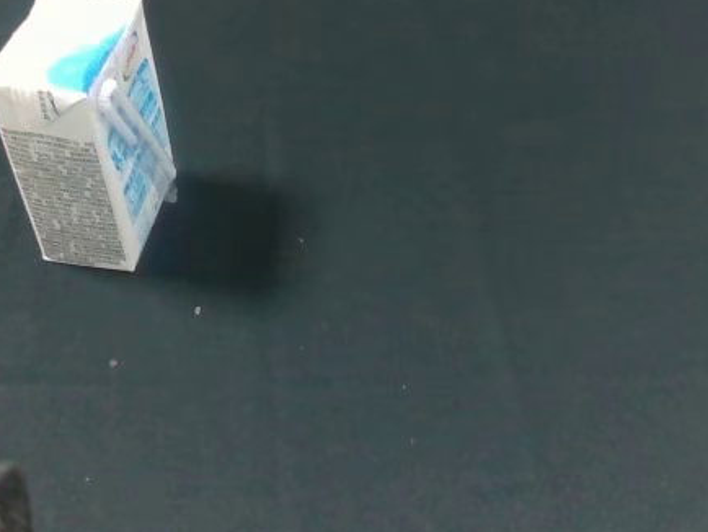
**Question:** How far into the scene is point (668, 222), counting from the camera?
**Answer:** About 46.5 centimetres from the camera.

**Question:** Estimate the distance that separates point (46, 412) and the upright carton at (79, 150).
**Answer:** Approximately 10.5 centimetres.

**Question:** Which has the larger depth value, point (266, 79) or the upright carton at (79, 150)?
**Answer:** point (266, 79)

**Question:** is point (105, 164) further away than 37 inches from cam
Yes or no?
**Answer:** No

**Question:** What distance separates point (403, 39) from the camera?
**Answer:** Point (403, 39) sits about 54.8 centimetres away.

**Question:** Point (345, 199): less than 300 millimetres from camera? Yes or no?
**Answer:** No

